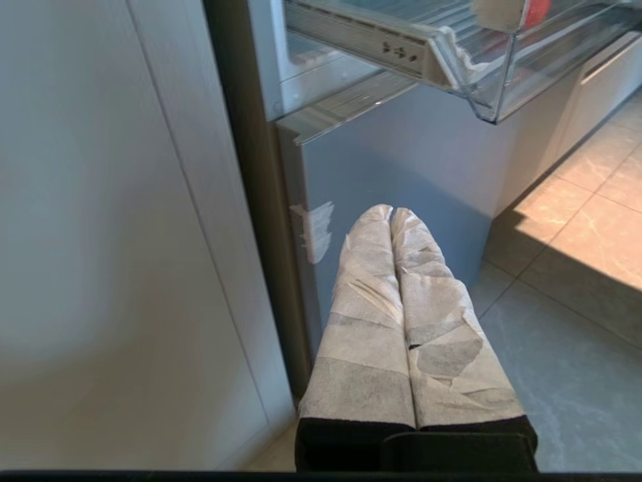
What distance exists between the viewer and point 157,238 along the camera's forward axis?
51.2 centimetres

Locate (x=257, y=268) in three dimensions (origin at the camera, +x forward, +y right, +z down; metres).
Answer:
(0.665, -0.097, 0.039)

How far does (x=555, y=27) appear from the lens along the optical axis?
0.498 metres

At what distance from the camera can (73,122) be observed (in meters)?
0.389

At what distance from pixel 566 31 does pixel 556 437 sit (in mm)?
894

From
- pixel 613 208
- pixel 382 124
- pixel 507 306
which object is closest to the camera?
pixel 382 124

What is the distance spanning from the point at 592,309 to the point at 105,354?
4.085 feet

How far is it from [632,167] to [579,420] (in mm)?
1176

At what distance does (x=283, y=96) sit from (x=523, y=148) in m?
0.961

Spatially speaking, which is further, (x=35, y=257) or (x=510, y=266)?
(x=510, y=266)

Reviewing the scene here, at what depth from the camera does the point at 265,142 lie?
0.536 m

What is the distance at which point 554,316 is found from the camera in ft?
3.994

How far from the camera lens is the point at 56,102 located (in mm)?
372

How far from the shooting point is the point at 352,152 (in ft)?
1.794

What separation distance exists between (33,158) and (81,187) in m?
0.047

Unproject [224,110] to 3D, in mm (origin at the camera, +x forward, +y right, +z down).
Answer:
(492, -107, -144)

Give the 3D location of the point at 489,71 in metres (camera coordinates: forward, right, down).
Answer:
(0.407, 0.157, -0.160)

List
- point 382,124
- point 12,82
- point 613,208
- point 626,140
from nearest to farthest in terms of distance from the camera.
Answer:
point 12,82, point 382,124, point 613,208, point 626,140

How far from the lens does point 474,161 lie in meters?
0.832

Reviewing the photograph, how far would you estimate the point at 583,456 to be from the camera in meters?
0.952

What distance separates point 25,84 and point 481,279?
1226 millimetres

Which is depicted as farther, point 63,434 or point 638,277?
point 638,277

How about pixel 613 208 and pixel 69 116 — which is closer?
pixel 69 116
